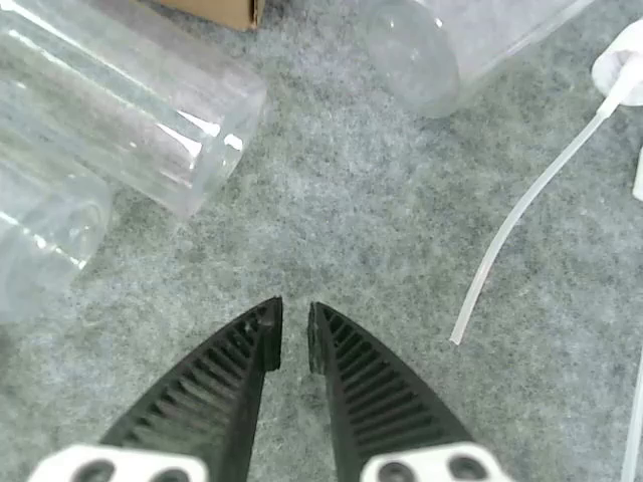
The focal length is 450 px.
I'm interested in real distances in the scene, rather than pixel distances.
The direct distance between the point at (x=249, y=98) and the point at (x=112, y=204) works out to 5.4 centimeters.
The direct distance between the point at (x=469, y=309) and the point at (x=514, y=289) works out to 1.7 centimeters.
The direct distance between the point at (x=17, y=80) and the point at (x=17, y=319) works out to 7.2 centimeters.
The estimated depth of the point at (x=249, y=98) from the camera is 14.7 centimeters.
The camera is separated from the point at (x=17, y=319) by 13.1 centimeters.
